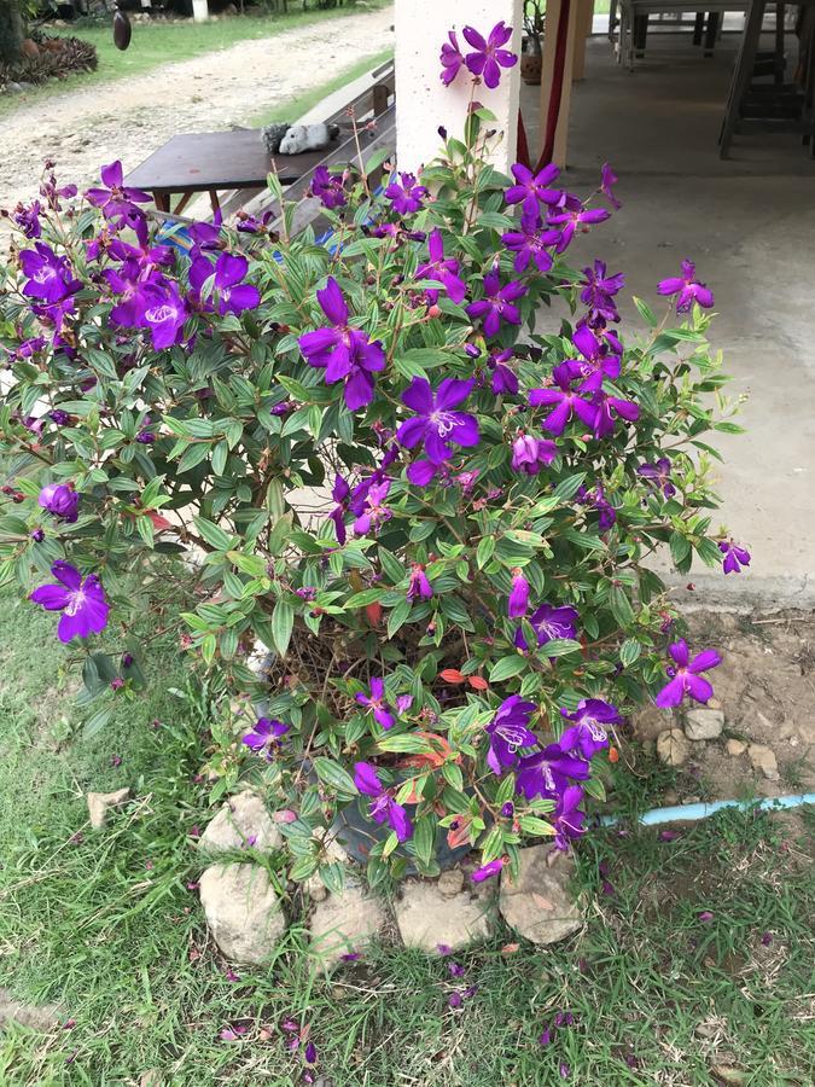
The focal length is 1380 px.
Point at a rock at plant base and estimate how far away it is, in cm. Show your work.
Pixel: (242, 911)
Edges: (222, 865), (262, 961)
Size in pixels = √((262 - 222)² + (961 - 865)²) = 104 px
True size ≈ 13.6 cm
Depth = focal length · true size / size in pixels = 1380 · 13.6 / 104 = 180.5 cm
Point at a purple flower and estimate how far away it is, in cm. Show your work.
Pixel: (343, 349)
Edges: (320, 291), (365, 405)
Size in pixels = √((365 - 320)² + (405 - 291)²) = 123 px
True size ≈ 12.4 cm
Depth = focal length · true size / size in pixels = 1380 · 12.4 / 123 = 139.1 cm
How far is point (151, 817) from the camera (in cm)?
196.3
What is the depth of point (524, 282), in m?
1.664
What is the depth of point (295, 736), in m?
1.681
